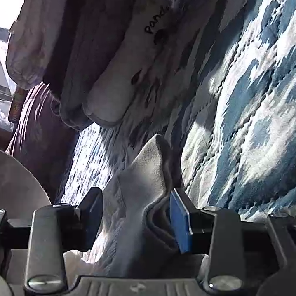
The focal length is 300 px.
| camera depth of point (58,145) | 1381 millimeters |
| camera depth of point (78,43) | 414 millimeters |
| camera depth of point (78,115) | 484 millimeters |
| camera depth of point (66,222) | 97 millimeters |
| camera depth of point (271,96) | 134 millimeters |
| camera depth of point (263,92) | 140 millimeters |
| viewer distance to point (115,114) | 432 millimeters |
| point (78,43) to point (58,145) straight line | 1026 millimeters |
